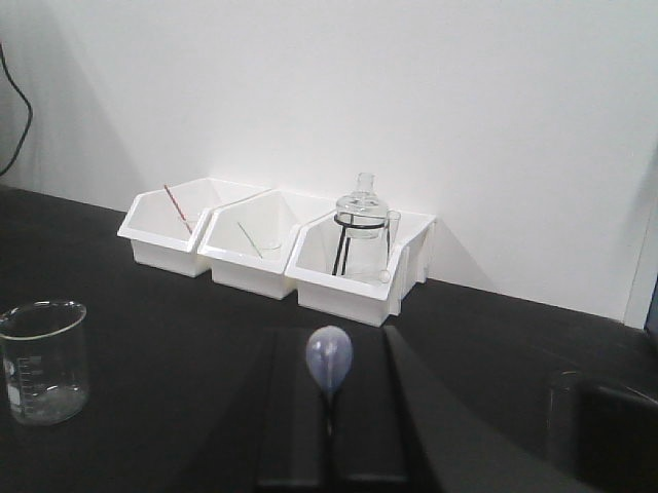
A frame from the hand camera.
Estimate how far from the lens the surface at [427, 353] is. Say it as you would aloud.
Twenty-six inches

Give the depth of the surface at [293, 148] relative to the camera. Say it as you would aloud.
Thirty-six inches

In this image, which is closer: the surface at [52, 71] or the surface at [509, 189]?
The surface at [509, 189]

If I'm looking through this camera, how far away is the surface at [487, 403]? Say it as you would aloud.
Twenty-two inches

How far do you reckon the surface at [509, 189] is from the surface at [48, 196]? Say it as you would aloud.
Forty-one inches

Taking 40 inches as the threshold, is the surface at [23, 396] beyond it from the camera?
No

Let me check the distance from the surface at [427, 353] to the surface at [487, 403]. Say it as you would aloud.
Four inches

